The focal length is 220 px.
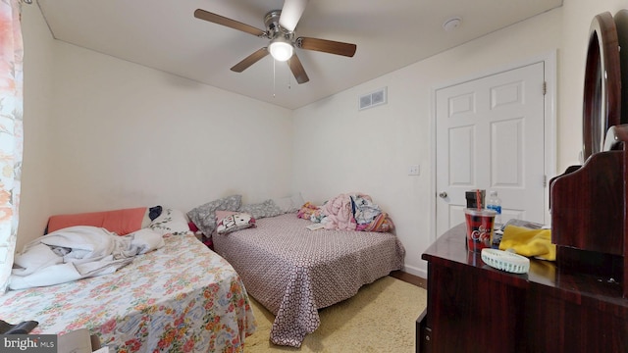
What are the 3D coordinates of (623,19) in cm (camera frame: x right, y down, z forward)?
(94, -48, 66)

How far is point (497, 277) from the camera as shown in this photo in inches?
21.3

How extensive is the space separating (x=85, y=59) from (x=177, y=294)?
103 inches

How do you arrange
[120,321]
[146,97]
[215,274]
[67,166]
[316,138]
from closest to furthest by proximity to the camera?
[120,321]
[215,274]
[67,166]
[146,97]
[316,138]

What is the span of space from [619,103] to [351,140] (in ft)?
8.37

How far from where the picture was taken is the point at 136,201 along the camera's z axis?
250 cm

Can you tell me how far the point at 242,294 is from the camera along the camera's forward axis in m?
1.37

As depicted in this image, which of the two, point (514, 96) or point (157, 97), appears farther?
point (157, 97)

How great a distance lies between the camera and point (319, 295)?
5.59ft

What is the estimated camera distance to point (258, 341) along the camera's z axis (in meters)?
1.55

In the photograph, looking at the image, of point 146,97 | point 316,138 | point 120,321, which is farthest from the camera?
point 316,138

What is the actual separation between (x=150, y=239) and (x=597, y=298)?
2320 mm

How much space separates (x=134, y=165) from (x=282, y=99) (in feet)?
7.13

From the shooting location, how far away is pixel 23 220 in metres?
1.47

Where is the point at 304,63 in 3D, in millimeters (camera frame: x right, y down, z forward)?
(-103, -1255, 2412)

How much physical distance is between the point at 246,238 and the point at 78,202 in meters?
1.70

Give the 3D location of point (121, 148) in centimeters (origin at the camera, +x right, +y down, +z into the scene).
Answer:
(-212, -31, 240)

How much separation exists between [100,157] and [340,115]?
289 centimetres

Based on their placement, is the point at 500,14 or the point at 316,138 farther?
the point at 316,138

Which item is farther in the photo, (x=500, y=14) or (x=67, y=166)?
(x=67, y=166)

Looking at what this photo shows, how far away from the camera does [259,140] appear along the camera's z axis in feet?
11.8

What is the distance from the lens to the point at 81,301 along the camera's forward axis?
1092 millimetres

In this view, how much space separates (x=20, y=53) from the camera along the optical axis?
1.04m
